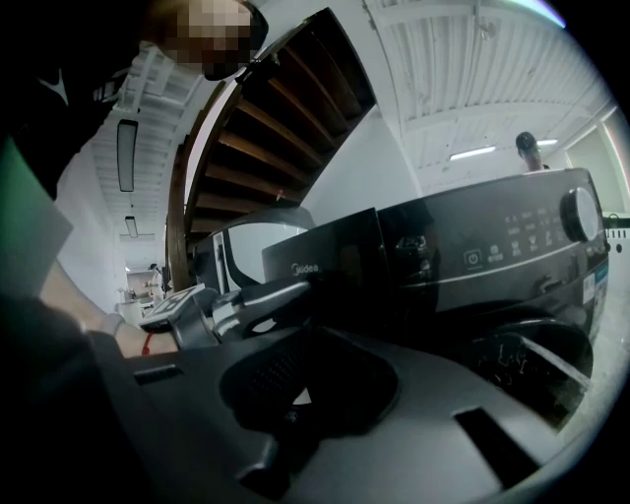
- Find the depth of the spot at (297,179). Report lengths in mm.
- About 1638 mm.
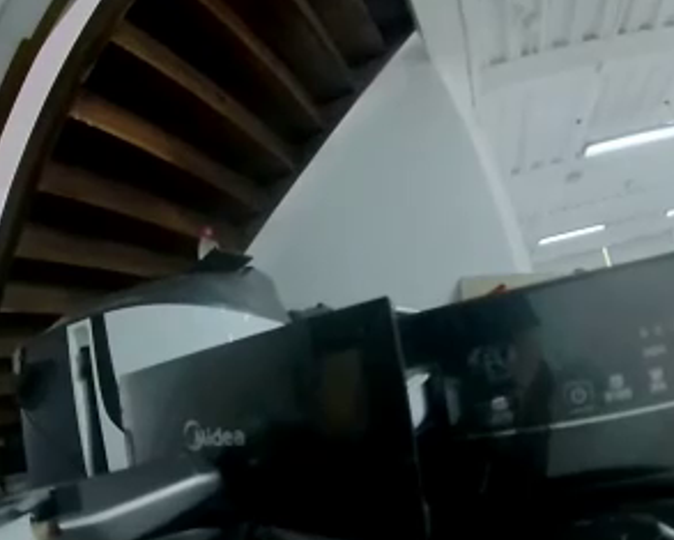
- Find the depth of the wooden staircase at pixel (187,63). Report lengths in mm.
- About 1287 mm.
